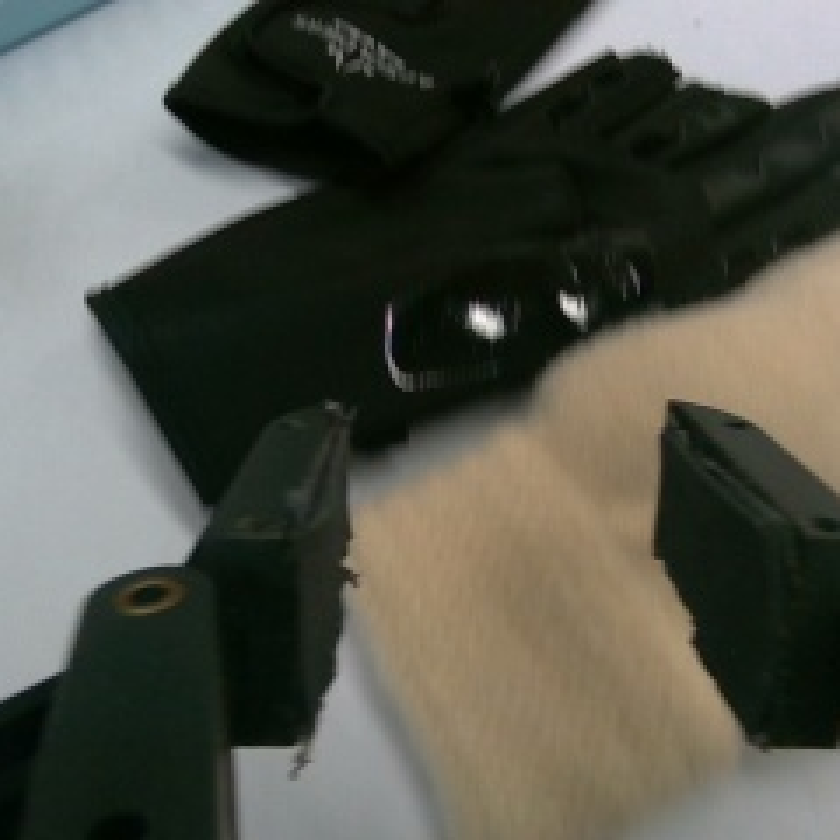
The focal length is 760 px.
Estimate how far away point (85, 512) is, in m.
0.182
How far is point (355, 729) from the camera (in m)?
0.151
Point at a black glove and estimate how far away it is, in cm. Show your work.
Pixel: (330, 89)
Endpoints: (173, 89), (509, 89)
Span in the image = 509 - 173 = 336 px
Real span ≈ 10.1 cm
Depth = focal length · real span / span in the image = 760 · 10.1 / 336 = 22.8 cm
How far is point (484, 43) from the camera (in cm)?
23.6
